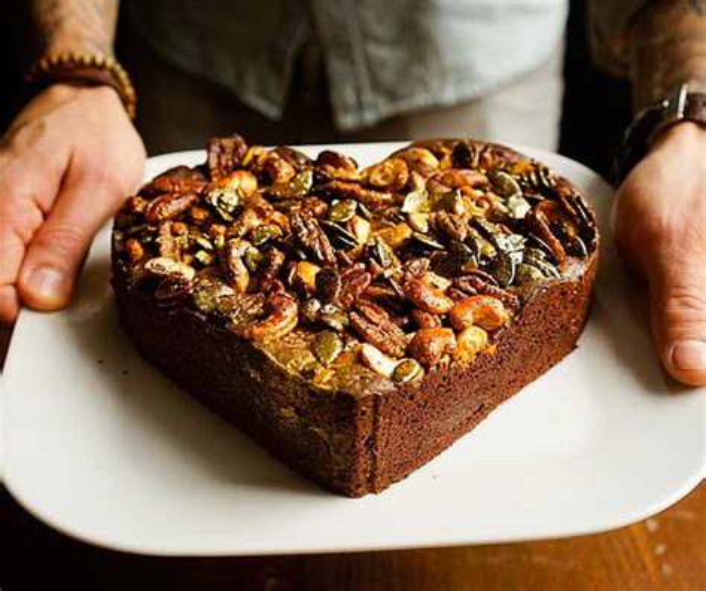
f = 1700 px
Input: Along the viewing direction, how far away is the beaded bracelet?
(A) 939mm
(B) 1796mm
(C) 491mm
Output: A
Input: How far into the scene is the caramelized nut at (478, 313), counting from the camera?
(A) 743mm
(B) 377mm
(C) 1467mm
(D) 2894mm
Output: A
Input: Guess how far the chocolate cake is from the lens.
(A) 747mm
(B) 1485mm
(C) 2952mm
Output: A
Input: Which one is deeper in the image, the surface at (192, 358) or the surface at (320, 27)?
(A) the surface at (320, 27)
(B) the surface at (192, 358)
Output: A
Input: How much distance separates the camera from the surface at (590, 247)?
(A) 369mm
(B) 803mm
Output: B
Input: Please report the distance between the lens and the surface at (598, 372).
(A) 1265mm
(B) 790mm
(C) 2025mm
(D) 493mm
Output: B
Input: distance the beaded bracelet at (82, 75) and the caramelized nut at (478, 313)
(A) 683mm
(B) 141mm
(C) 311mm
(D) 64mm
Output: C
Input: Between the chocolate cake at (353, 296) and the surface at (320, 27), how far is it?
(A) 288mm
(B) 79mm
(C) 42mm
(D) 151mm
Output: A
